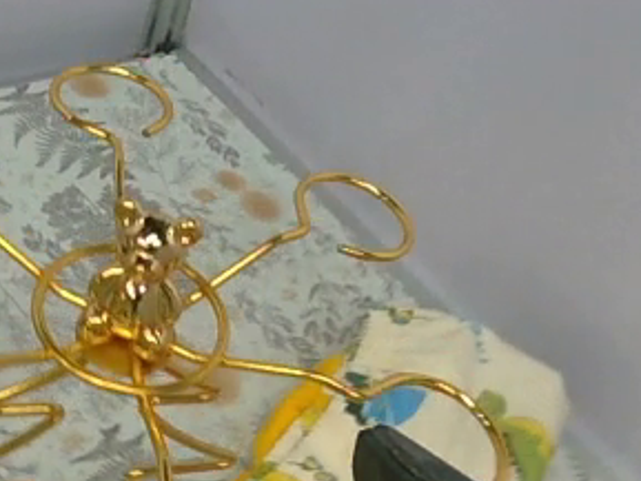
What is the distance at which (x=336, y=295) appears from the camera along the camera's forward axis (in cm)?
76.5

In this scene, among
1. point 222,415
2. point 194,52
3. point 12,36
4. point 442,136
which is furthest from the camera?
point 194,52

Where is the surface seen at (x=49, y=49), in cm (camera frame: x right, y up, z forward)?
(-28.2, 19.9, 89.5)

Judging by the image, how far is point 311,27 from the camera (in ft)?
2.787

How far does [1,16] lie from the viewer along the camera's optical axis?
0.823 m

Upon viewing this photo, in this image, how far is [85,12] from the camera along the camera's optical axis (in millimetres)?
894

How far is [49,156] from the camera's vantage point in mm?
759

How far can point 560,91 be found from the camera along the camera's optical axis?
2.302ft

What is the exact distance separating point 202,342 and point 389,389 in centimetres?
15.1

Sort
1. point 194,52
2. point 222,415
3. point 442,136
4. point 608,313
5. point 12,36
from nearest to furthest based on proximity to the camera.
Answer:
point 222,415 < point 608,313 < point 442,136 < point 12,36 < point 194,52

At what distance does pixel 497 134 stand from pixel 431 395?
0.766 feet

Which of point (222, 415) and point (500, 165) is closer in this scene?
point (222, 415)

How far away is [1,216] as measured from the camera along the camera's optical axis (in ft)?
2.252

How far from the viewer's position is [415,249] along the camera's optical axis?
837 mm

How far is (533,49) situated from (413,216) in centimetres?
18.7

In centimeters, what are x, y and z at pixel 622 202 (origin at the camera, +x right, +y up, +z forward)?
(21.9, 2.5, 69.0)

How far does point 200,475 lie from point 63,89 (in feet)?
1.450

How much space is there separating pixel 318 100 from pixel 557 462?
398mm

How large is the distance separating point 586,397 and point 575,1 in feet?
1.029

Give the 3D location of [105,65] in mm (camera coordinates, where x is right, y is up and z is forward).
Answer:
(-217, 176, 873)

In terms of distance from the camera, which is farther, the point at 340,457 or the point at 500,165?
the point at 500,165

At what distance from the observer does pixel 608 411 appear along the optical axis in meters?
0.745
